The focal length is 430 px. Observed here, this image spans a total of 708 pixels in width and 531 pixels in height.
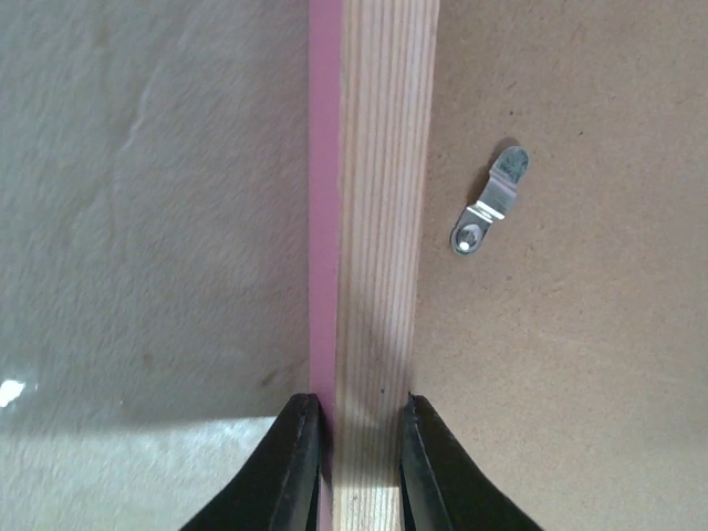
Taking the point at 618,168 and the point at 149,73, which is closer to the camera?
the point at 149,73

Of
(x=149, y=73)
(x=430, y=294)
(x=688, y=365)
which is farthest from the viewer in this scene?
(x=688, y=365)

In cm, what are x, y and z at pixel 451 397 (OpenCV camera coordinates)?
(2.3, 3.1, 10.3)

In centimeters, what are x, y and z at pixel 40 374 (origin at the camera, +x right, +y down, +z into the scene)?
(-5.8, 2.0, 7.9)

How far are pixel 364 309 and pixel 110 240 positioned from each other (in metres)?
0.047

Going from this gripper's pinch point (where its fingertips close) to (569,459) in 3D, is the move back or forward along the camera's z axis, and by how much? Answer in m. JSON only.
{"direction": "forward", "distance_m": 0.026}

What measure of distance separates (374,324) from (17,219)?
0.061 metres

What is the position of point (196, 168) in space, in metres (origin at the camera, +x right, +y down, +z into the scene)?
(-0.028, -0.018, 0.077)

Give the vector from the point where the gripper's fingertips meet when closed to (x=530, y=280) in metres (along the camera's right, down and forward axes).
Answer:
(0.039, -0.031, 0.003)

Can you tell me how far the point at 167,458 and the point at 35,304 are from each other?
0.042m

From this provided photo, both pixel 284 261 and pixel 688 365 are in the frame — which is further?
pixel 688 365

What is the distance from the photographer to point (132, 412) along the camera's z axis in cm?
8.7

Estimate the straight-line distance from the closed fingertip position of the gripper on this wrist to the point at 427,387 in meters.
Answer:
0.017

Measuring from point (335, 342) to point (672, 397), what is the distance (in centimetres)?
11.6

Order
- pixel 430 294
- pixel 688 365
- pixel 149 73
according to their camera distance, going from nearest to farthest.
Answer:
pixel 149 73, pixel 430 294, pixel 688 365

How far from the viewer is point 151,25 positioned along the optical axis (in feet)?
0.223

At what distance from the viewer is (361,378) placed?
76 millimetres

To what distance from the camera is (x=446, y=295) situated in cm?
9.3

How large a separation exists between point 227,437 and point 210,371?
0.059 feet

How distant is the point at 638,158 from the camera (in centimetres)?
9.9

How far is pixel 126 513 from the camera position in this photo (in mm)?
94

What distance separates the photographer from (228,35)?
0.072m

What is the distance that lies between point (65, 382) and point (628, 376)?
137 millimetres

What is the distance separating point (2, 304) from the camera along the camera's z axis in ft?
0.240

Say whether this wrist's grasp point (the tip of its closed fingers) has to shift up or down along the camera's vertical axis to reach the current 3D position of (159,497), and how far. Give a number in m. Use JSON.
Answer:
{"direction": "down", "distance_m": 0.018}

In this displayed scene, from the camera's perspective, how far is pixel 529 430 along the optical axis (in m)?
0.113

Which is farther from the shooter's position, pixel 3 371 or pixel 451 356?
pixel 451 356
